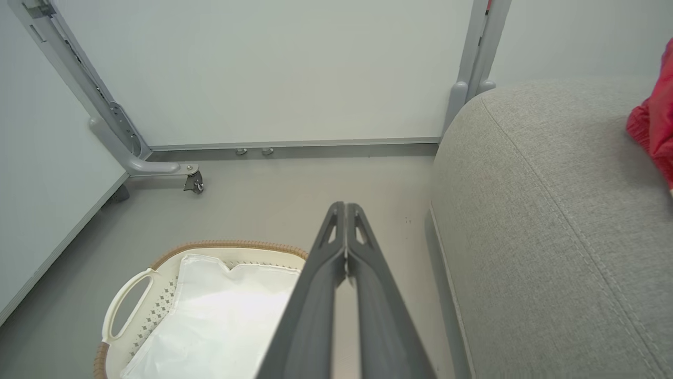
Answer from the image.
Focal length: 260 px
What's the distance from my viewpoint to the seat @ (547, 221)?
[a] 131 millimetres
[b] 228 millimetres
[b]
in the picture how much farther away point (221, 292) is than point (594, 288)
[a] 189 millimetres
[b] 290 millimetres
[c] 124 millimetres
[b]
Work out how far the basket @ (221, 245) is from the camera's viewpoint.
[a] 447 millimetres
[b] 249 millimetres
[a]
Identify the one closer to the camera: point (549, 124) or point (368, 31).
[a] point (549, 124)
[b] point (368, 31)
[a]
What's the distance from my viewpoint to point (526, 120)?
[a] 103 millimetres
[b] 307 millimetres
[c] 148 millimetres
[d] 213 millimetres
[b]
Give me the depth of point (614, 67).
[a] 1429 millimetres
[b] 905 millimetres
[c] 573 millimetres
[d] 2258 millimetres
[c]
